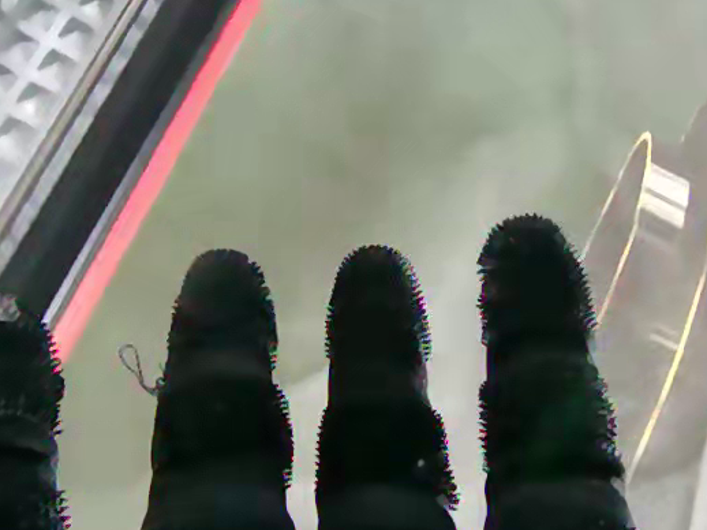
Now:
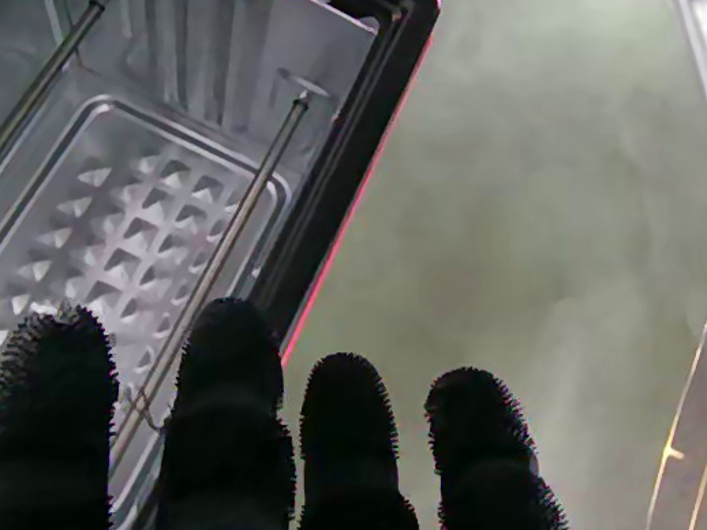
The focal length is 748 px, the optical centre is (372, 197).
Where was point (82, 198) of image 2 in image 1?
out of view
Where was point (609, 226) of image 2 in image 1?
[538, 71]
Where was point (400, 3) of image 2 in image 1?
out of view
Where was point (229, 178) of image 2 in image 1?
out of view
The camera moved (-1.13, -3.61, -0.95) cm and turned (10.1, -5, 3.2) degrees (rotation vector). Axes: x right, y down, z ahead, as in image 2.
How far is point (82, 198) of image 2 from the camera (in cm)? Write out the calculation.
Match in image 1: out of view, so can't triangulate
Depth by eye ≈ 42.2 cm
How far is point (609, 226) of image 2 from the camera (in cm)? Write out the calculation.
Match in image 1: (538, 71)
Lens distortion: small
With the camera's turn undone = (538, 71) rotated by (-10.1, 5, -3.2) degrees = (601, 192)
Parallax in y = 192 - 226 = -34 px
Pixels from centre = 192 - 197 = -5 px
Depth = (focal length * move down - pixels from centre * move ahead) / parallax = (748 * (-3.61) - (-5) * (-0.95)) / (-34) = (-2700.28 - 4.75) / (-34) = -2705.03 / (-34) = 79.6 cm
